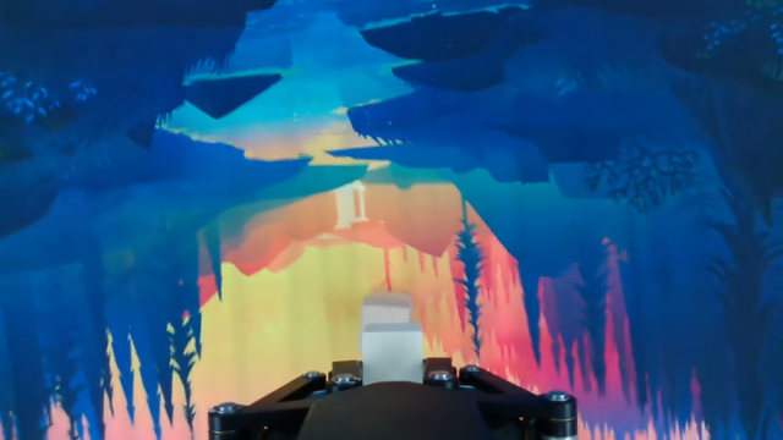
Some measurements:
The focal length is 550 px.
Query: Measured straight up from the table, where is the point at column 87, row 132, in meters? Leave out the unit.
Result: 0.000
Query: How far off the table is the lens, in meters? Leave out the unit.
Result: 0.388
